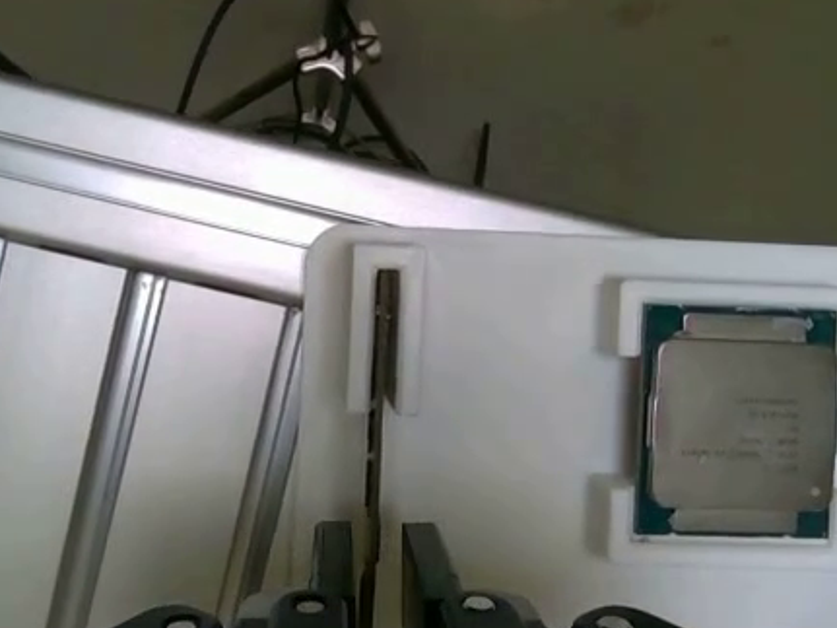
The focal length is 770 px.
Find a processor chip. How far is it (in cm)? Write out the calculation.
Pixel: (740, 380)
Edge pixels: (734, 533), (743, 309)
Apparent span = sqrt((743 - 734)^2 + (533 - 309)^2) = 224 px
Actual span ≈ 5.0 cm
Distance = focal length * actual span / apparent span = 770 * 5.0 / 224 = 17.2 cm
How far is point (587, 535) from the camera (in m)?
0.181
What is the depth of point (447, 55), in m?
1.057
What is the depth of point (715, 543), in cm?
17.3
